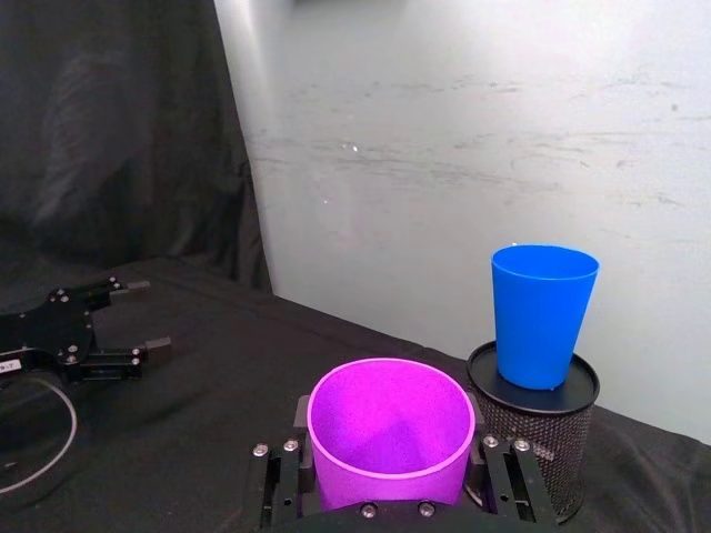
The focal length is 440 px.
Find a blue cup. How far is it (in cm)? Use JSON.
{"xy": [541, 282], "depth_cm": 24.9}
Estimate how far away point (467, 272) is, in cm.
78.8
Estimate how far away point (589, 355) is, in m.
0.701
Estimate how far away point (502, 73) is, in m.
0.644
